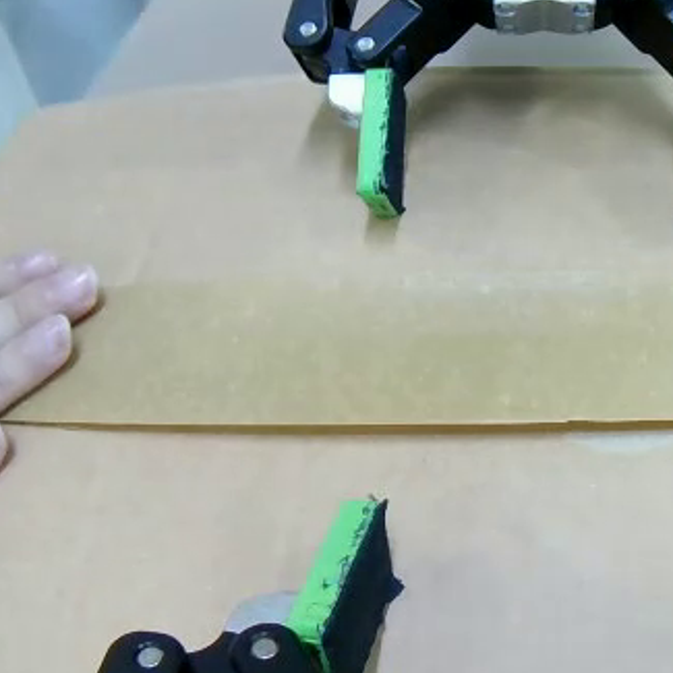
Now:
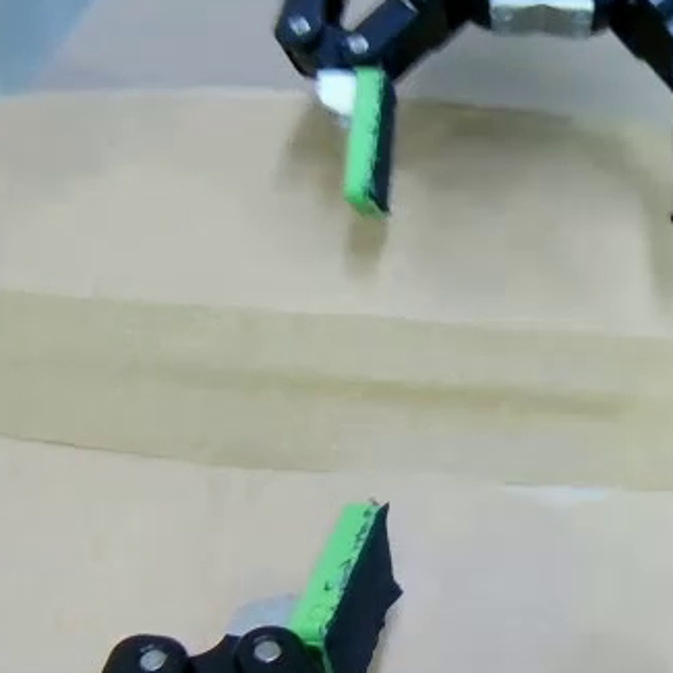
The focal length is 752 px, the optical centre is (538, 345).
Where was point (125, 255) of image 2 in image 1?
[160, 235]
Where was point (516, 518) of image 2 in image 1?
[584, 466]
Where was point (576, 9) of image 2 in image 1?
moved
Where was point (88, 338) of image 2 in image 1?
[123, 317]
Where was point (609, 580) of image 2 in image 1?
out of view
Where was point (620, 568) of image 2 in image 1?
out of view
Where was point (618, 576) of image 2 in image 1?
out of view
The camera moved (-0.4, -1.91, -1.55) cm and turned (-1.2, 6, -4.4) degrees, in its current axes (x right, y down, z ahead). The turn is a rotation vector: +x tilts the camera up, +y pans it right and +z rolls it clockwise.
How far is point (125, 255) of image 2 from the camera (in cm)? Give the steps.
Same point in image 1: (160, 235)
Lens distortion: too large to triangulate
Depth by eye ≈ 20.7 cm
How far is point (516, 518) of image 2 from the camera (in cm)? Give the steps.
Same point in image 1: (584, 466)
Lens distortion: small
With the camera's turn undone = (584, 466) rotated by (1.2, -6, 4.4) degrees = (496, 450)
Disparity in y = 450 - 518 = -68 px
Pixels from centre = 450 - 345 = 105 px
Depth = (focal length × move down - pixels from centre × move ahead) / disparity = (752 × (-1.91) - 105 × (-1.55)) / (-68) = (-1436.32 - (-162.75)) / (-68) = -1273.57 / (-68) = 18.7 cm
